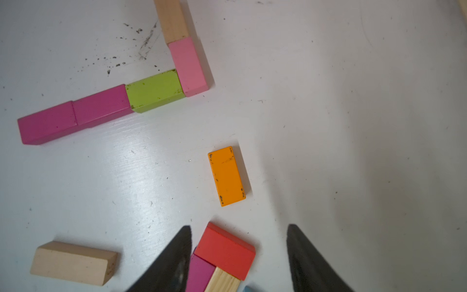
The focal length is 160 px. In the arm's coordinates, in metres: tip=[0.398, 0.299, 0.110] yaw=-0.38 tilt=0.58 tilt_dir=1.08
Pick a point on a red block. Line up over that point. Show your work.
Red block: at (225, 250)
Spot straight below the gripper: (230, 202)
Offset right in the picture ≈ -0.005 m
Offset up in the picture ≈ -0.047 m
Picture right, in the arm's axes = (cos(yaw), sin(yaw)) = (cos(-0.38), sin(-0.38)) = (0.929, -0.371)
Picture up, in the arm's axes = (-sin(yaw), cos(yaw)) = (0.371, 0.929)
Move = offset right · picture right + offset up · picture up = -0.005 · (0.929, -0.371) + (-0.047) · (0.371, 0.929) = (-0.022, -0.042) m
Goal = tip + move = (0.398, 0.299) + (-0.022, -0.042) = (0.376, 0.257) m
Distance to move = √((-0.022)² + (-0.042)²) = 0.047 m
Lined up to begin with (within 0.02 m)? 0.047 ≥ 0.02, so no
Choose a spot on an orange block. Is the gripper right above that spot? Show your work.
Orange block: at (226, 176)
Spot straight below the gripper: (230, 202)
Offset right in the picture ≈ -0.004 m
Offset up in the picture ≈ 0.027 m
Picture right, in the arm's axes = (cos(yaw), sin(yaw)) = (cos(-0.38), sin(-0.38)) = (0.929, -0.371)
Picture up, in the arm's axes = (-sin(yaw), cos(yaw)) = (0.371, 0.929)
Move = offset right · picture right + offset up · picture up = -0.004 · (0.929, -0.371) + 0.027 · (0.371, 0.929) = (0.006, 0.027) m
Goal = tip + move = (0.398, 0.299) + (0.006, 0.027) = (0.404, 0.326) m
Distance to move = √(0.006² + 0.027²) = 0.028 m
Lined up (within 0.02 m)? 0.028 ≥ 0.02, so no
